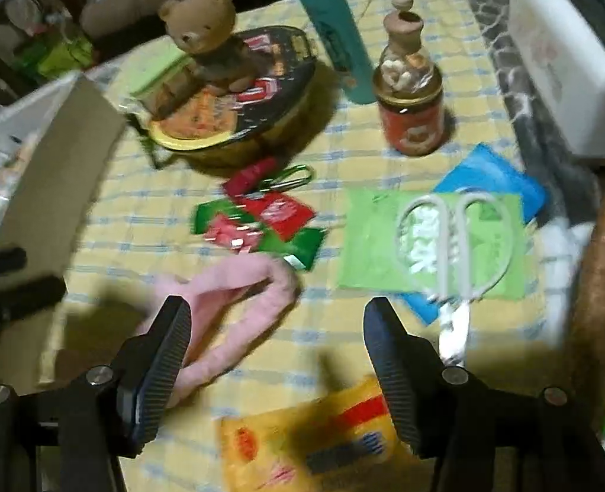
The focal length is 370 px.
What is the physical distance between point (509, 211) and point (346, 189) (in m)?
0.12

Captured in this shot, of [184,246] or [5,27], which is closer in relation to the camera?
[184,246]

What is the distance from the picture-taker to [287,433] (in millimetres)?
182

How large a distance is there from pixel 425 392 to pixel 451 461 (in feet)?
0.07

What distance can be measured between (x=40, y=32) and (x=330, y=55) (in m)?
1.56

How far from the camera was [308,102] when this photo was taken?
0.979 ft

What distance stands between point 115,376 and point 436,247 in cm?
19.4

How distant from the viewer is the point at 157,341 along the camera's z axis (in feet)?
0.30

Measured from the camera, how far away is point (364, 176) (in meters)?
0.27

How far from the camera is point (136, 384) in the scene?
7.5 cm

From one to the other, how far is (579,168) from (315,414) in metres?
0.24

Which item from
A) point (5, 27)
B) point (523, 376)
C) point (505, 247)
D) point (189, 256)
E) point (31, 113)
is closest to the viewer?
point (523, 376)

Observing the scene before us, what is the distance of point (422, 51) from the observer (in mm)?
192

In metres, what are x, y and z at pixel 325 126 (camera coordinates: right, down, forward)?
(0.020, -0.101, 0.301)

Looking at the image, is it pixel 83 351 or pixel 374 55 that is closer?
pixel 83 351

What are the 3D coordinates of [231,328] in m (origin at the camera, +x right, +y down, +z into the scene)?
(-0.049, 0.058, 0.246)

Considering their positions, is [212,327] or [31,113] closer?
[212,327]

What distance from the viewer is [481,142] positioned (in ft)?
0.81

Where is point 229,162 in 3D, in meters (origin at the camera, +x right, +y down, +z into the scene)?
(-0.062, -0.070, 0.299)

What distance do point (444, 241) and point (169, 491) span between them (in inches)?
9.71

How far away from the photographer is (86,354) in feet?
0.89

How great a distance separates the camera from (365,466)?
0.532ft

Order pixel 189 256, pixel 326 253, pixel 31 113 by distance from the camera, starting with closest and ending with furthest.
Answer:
pixel 326 253, pixel 189 256, pixel 31 113
